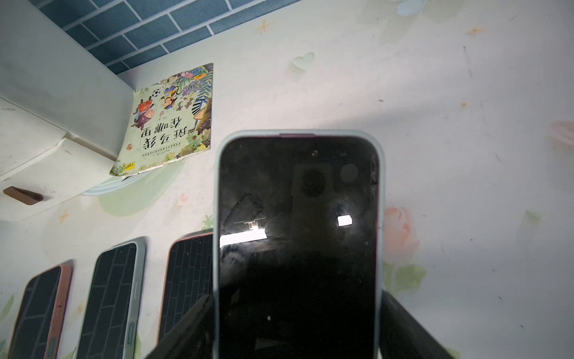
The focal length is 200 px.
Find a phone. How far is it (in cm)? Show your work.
Location: (297, 231)
Edge pixels: (213, 244), (382, 244)
Size in pixels = 382 - 213 = 169 px
Real size ≈ 6.8 cm
Depth = focal length × real size / size in pixels = 200 × 6.8 / 169 = 8.0 cm
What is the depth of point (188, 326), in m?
0.072
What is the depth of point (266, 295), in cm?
8.1
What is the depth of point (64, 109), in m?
0.282
